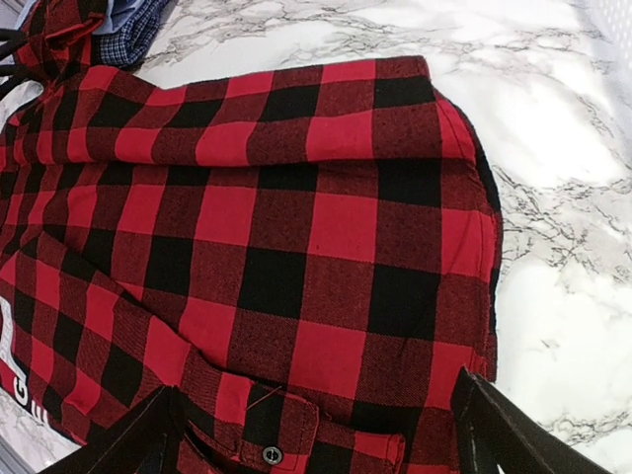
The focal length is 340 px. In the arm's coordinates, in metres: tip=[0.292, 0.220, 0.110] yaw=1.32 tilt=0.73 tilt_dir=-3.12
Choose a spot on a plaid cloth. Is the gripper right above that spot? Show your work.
Plaid cloth: at (271, 244)
Going straight down, the gripper lands at: (349, 365)
Error right in the image ~ -0.048 m
Error up in the image ~ 0.074 m
Image right, in the arm's axes = (cos(yaw), sin(yaw)) = (cos(1.32), sin(1.32)) = (0.248, 0.969)
Image up, in the arm's axes = (-sin(yaw), cos(yaw)) = (-0.969, 0.248)
Move = error right * image right + error up * image up = -0.048 * (0.248, 0.969) + 0.074 * (-0.969, 0.248) = (-0.084, -0.028) m
Target = tip + move = (0.292, 0.220) + (-0.084, -0.028) = (0.208, 0.192) m
Distance to move = sqrt((-0.084)**2 + (-0.028)**2) = 0.089 m
Lined up (within 0.02 m)? 0.089 >= 0.02, so no
